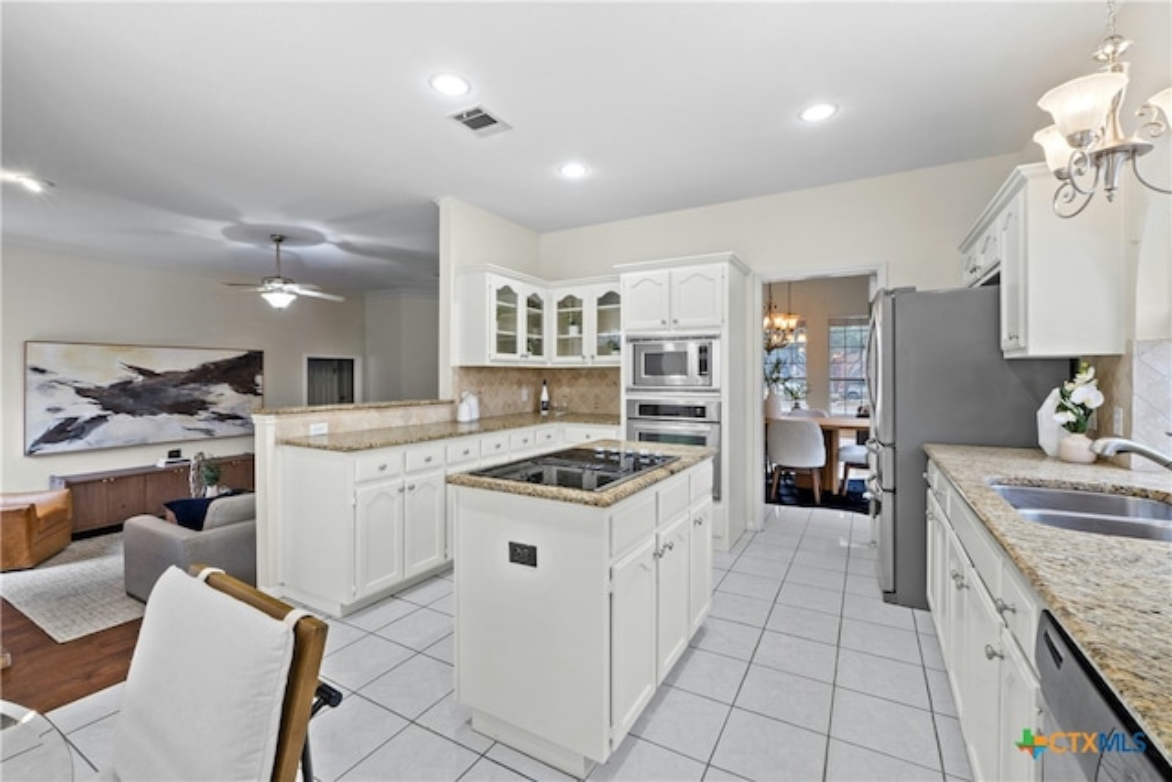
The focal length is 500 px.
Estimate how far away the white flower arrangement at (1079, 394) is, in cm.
219.9
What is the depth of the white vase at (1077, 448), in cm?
215.6
